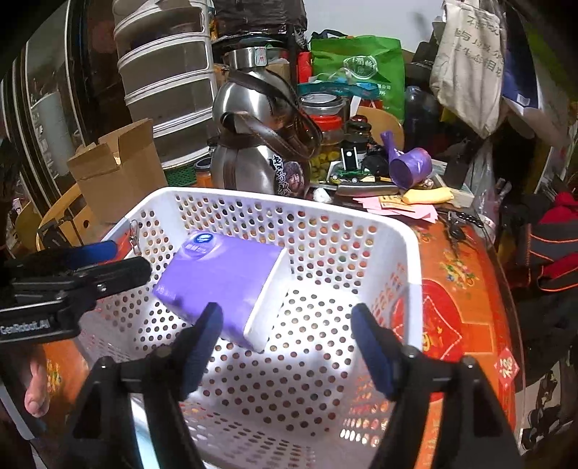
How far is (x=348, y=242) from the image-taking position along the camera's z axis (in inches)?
8.39

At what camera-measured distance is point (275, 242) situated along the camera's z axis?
251mm

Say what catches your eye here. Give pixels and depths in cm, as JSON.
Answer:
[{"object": "purple scoop", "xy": [408, 163], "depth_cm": 35.4}, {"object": "basket", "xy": [289, 205], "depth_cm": 21.1}, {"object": "orange patterned tablecloth", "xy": [458, 289], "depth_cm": 25.4}]

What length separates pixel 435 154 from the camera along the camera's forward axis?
665mm

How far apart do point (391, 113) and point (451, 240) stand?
62.8 centimetres

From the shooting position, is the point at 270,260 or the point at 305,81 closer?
the point at 270,260

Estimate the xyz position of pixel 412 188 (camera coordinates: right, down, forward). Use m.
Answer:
(0.251, -0.117, 0.377)

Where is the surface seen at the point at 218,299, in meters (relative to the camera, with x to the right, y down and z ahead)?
(-0.059, 0.046, 0.184)

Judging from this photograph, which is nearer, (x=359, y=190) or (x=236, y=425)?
(x=236, y=425)

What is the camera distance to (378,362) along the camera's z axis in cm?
7.6

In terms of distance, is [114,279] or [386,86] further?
[386,86]

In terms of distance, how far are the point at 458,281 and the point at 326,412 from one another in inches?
10.62

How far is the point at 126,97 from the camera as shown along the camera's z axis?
12.62 inches

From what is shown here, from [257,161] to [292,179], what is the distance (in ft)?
0.187

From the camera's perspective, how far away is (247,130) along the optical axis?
255 millimetres

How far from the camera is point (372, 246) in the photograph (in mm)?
202

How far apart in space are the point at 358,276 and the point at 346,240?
50mm

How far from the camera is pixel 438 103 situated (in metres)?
0.598
